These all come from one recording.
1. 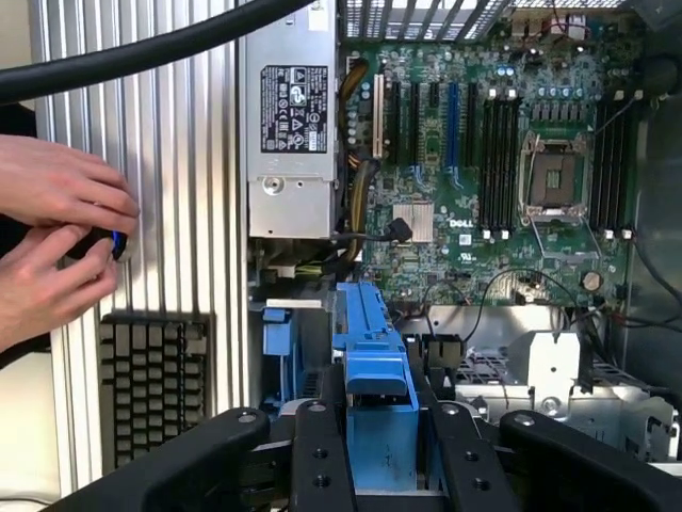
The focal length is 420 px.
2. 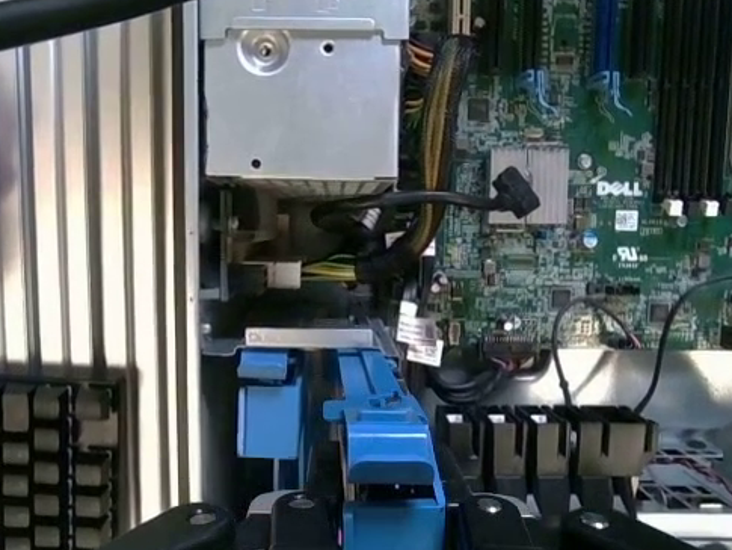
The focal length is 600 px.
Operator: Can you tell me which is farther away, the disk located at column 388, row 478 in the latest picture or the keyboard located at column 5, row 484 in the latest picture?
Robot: keyboard
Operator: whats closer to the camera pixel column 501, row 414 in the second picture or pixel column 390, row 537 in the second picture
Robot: pixel column 390, row 537 in the second picture
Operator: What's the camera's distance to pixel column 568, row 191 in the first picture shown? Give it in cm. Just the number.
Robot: 46.5
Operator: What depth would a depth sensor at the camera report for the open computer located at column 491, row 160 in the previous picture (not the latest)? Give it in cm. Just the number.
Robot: 46.3
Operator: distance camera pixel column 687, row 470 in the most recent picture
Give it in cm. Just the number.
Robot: 33.0
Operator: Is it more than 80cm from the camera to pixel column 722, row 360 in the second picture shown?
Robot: No.
